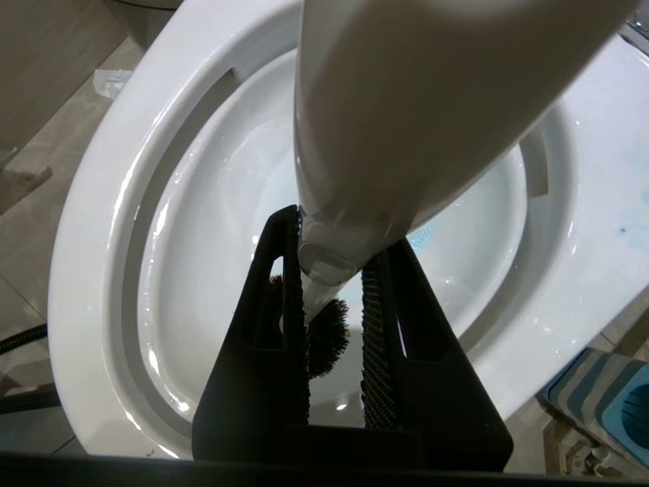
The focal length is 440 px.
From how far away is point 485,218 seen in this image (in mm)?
404

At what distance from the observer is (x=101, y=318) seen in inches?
11.55

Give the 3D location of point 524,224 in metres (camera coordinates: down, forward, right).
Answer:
(-0.016, 0.379, 0.166)

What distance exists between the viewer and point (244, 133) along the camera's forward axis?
0.409 m

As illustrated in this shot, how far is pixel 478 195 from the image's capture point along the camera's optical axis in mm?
412

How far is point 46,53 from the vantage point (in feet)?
2.059

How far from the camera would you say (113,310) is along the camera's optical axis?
12.02 inches

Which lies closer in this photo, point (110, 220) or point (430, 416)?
point (430, 416)

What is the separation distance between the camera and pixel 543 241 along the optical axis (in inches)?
13.41

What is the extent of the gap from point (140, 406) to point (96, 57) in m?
0.654

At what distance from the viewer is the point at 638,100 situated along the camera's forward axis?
31.6cm

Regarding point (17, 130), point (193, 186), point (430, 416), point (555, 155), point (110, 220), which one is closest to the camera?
point (430, 416)

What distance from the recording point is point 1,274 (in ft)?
2.276

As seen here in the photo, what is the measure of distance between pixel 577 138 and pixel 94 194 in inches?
13.44

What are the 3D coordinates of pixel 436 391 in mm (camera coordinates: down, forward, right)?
(25, 76, 19)

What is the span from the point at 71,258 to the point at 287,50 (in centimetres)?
24.2

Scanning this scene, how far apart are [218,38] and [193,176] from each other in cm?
11.7

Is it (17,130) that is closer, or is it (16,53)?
(16,53)

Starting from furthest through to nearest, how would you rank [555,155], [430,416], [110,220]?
1. [555,155]
2. [110,220]
3. [430,416]

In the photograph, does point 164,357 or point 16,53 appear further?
point 16,53

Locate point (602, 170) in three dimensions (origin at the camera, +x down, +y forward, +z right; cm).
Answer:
(-5.1, 31.5, 19.0)

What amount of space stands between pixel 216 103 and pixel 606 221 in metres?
0.304

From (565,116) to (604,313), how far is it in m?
0.139
